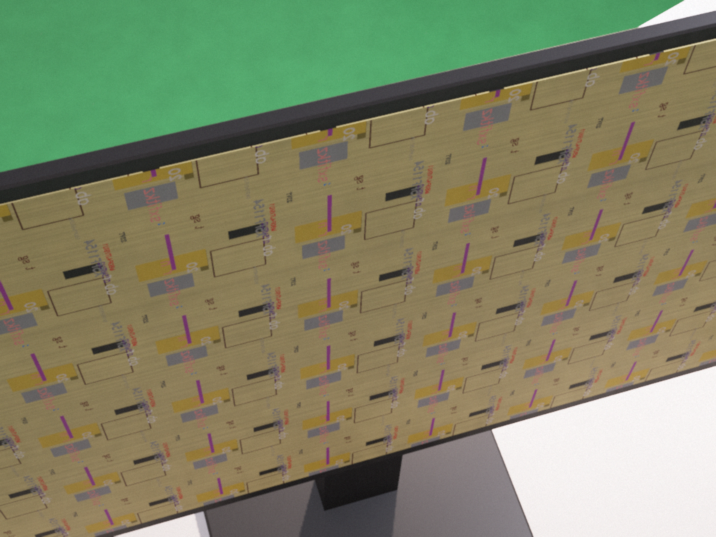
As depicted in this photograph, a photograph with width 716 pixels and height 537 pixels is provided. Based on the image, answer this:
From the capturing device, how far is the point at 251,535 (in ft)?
2.756

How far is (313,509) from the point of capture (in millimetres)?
851

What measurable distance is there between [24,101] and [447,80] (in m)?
1.764

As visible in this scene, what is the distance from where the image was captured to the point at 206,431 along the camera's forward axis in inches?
25.55

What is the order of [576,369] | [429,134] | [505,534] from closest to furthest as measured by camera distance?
[429,134]
[576,369]
[505,534]

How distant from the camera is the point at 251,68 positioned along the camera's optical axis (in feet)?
7.018

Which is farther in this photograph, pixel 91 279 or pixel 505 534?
pixel 505 534

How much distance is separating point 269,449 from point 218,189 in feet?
0.893

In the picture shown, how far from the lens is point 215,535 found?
0.839 m

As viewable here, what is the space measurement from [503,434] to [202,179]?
19.63 inches

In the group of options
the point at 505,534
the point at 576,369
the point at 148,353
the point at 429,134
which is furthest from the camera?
the point at 505,534

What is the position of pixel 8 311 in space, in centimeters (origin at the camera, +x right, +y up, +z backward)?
(-14.3, -1.8, -48.9)

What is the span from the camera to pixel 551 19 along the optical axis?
2218 mm

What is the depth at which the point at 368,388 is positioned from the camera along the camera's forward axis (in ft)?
2.185

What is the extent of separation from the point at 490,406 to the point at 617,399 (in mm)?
201

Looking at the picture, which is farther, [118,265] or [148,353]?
[148,353]

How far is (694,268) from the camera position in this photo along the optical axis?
661 millimetres

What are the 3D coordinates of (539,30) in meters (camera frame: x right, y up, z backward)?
(0.336, 0.440, -2.203)

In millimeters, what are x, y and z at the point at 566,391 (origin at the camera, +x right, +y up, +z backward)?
(134, -79, -765)

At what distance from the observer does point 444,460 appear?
0.872 meters

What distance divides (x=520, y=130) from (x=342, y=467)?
1.098 feet

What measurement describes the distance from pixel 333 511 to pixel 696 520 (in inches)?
10.35
